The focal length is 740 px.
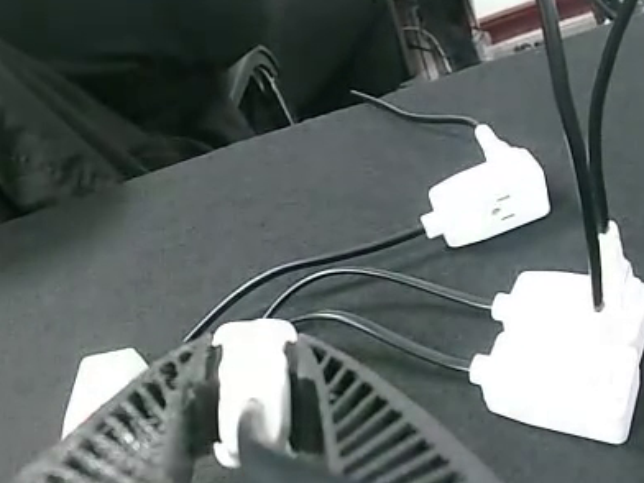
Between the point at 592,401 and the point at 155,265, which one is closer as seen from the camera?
the point at 592,401

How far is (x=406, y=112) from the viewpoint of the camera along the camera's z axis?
409mm

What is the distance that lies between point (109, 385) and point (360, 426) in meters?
0.244

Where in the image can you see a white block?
(565,347)

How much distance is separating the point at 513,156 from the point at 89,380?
0.686ft

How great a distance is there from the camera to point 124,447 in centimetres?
9.6

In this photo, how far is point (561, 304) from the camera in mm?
268

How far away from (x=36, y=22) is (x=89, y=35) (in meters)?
0.036

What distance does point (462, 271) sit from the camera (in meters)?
0.321

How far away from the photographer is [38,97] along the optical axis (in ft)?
1.427

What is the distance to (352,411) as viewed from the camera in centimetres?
10.6

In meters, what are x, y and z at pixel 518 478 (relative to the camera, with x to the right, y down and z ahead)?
(0.066, 0.079, 0.254)

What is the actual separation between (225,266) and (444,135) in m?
0.131

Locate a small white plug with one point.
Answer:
[253,363]

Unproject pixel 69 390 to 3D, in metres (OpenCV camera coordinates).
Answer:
(-0.124, 0.073, 0.367)

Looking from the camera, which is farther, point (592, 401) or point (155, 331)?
point (155, 331)

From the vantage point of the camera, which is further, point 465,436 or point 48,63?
point 48,63

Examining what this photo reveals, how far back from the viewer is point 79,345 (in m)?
0.386

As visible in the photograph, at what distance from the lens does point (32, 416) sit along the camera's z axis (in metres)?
0.365
